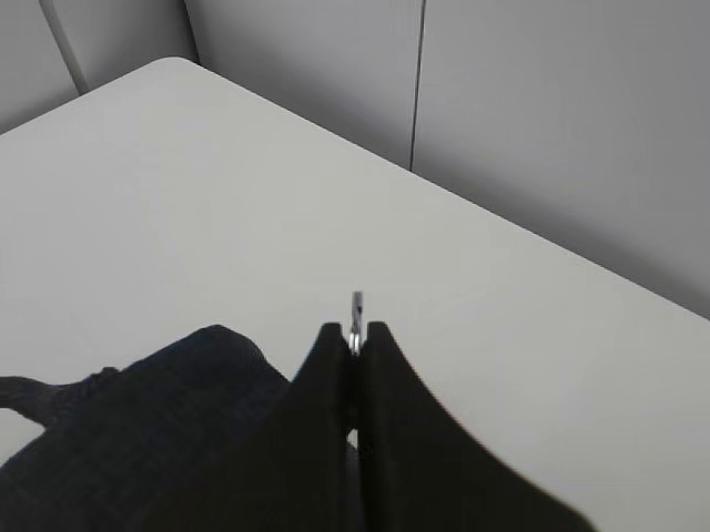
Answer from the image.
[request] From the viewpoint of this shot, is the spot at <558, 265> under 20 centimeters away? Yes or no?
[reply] no
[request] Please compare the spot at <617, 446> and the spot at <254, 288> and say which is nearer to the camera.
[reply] the spot at <617, 446>
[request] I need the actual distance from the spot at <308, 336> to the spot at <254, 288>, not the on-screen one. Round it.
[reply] about 6 centimeters
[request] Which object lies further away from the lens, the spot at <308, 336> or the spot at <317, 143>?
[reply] the spot at <317, 143>
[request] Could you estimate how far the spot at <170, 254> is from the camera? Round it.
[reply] about 45 centimeters
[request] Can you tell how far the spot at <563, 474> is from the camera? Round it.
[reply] about 33 centimeters
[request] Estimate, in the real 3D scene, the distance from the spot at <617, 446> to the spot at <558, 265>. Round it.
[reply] about 15 centimeters
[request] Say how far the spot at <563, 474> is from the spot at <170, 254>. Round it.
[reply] about 33 centimeters
